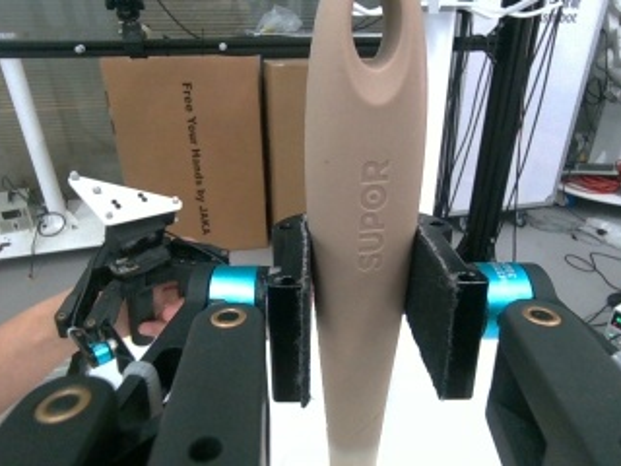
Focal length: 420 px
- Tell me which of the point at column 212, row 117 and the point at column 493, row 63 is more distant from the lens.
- the point at column 212, row 117
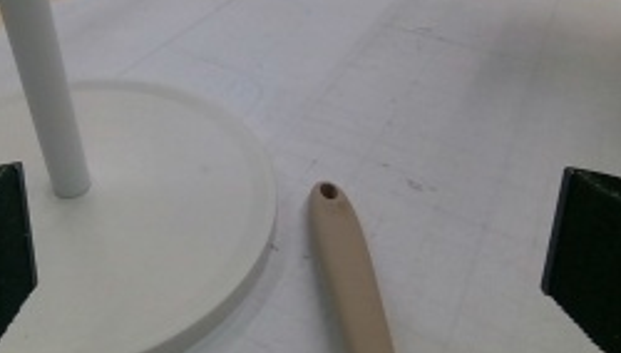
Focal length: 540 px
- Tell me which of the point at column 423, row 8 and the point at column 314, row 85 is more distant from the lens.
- the point at column 423, row 8
